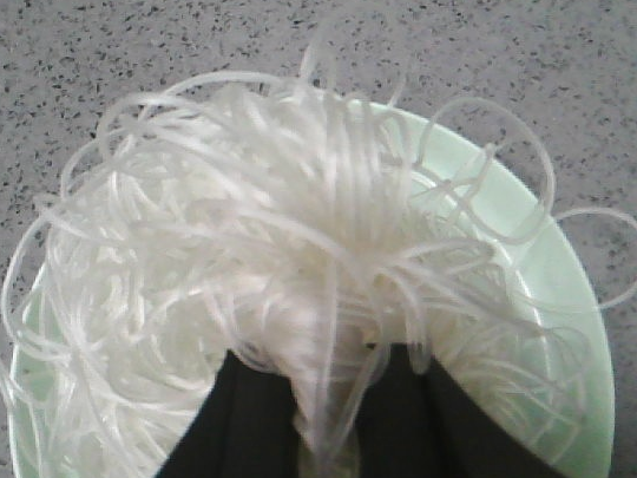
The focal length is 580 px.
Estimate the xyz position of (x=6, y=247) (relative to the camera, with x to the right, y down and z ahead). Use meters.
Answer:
(-0.110, 0.003, 0.205)

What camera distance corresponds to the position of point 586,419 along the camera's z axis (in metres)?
0.18

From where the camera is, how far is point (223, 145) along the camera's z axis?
0.426ft

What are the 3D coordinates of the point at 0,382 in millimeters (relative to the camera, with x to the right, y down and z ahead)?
(-100, 45, 185)

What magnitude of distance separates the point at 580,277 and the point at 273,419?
135mm

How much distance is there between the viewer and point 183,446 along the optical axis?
8.1cm

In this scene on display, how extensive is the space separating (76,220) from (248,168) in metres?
0.06

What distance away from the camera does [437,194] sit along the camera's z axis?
198 millimetres

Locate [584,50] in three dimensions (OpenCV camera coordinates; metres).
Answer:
(0.106, -0.075, 0.233)

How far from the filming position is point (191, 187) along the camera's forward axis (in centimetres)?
13.3

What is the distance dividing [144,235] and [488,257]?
111 millimetres

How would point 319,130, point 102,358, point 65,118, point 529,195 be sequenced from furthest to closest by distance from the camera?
point 65,118 → point 529,195 → point 102,358 → point 319,130

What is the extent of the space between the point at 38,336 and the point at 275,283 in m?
0.10

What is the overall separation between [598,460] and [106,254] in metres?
0.15

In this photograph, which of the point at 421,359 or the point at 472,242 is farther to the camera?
the point at 472,242

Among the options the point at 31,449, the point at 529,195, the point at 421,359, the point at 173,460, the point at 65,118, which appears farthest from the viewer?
the point at 65,118

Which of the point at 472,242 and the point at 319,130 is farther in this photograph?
the point at 472,242

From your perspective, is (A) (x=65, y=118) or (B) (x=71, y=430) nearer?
(B) (x=71, y=430)

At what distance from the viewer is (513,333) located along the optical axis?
0.599 feet

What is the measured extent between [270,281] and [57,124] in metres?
0.15

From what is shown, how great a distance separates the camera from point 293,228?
4.44 inches

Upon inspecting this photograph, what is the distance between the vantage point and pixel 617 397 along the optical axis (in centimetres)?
19.4

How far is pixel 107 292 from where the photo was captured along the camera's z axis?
151 millimetres
